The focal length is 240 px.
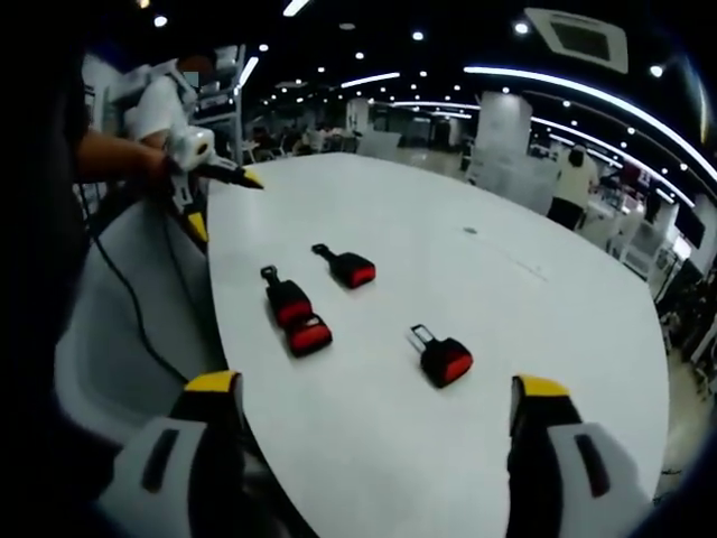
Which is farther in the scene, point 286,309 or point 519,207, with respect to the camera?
point 519,207

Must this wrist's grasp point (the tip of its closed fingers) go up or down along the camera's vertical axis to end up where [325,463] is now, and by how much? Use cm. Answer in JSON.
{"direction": "down", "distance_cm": 10.8}

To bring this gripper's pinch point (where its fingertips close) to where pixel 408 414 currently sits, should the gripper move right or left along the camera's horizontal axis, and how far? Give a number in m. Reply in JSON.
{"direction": "right", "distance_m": 0.039}

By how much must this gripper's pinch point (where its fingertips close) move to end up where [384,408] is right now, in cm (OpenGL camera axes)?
(1.5, -7.4, -8.7)

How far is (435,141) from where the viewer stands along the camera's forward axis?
16.353ft

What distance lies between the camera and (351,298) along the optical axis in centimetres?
35.0

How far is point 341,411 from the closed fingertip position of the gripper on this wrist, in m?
0.115

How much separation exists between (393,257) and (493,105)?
18.459ft

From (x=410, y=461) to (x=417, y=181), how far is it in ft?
3.627

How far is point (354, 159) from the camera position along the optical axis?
1542 mm

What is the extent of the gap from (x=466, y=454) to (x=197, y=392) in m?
0.229

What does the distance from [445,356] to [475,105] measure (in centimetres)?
598.4

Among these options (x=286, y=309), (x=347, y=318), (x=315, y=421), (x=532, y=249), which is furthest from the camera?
(x=532, y=249)

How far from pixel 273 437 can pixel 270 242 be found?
400 millimetres

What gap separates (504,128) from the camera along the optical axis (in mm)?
3773

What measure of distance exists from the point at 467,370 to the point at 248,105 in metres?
6.460

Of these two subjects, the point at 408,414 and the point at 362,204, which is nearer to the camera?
the point at 408,414

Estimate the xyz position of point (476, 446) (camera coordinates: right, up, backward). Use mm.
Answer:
(110, -172, -170)

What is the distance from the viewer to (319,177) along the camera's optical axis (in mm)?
1022

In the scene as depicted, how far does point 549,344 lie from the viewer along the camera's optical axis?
27.4 cm

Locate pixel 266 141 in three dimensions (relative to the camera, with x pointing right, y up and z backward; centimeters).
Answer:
(-225.5, 299.3, -440.6)

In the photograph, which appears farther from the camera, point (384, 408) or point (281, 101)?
point (281, 101)

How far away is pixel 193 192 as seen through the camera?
0.281 m

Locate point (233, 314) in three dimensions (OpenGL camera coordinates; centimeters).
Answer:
(-19.3, -5.8, -30.3)

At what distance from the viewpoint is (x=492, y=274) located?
42.6cm

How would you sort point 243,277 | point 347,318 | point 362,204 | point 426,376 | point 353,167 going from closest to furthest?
1. point 426,376
2. point 347,318
3. point 243,277
4. point 362,204
5. point 353,167

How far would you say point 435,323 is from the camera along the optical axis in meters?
0.315
